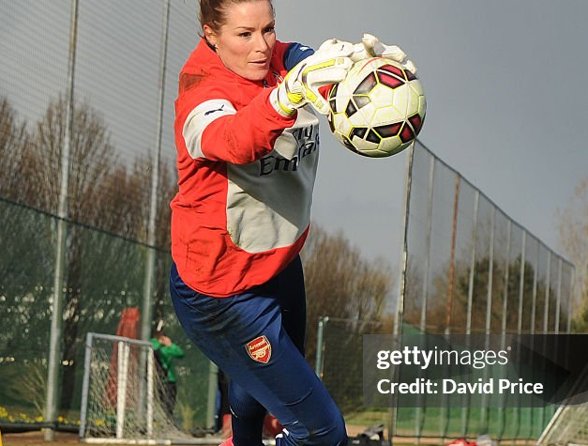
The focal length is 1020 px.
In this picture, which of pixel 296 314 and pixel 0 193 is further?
pixel 0 193

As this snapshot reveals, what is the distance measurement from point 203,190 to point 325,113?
2.49 ft

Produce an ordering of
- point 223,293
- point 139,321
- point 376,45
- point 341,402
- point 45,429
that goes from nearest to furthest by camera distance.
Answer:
point 376,45 < point 223,293 < point 45,429 < point 139,321 < point 341,402

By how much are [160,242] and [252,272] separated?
15424 mm

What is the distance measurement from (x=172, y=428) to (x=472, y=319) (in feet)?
44.2

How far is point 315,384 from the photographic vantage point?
148 inches

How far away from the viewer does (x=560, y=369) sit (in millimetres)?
28232

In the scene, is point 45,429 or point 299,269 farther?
point 45,429

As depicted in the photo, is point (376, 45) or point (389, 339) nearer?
point (376, 45)

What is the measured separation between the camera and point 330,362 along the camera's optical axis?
2217 cm

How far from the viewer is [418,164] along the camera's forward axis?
2379 centimetres

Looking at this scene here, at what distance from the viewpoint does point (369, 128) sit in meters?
3.07

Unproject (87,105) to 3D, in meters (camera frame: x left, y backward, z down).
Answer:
(3.01, -14.85, -1.71)

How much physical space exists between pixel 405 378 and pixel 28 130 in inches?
491

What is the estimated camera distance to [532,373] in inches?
1130

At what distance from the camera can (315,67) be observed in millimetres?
3061

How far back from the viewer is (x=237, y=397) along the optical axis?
4278 millimetres

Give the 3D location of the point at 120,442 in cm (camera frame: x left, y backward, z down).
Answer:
(244, -1418, 309)

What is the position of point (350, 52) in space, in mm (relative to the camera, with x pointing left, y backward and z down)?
(-171, -3123, -520)

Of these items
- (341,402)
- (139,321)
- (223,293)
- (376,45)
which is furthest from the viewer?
(341,402)

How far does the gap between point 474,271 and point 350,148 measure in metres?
26.1

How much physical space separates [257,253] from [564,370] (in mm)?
25751

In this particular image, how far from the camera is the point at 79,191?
52.2ft
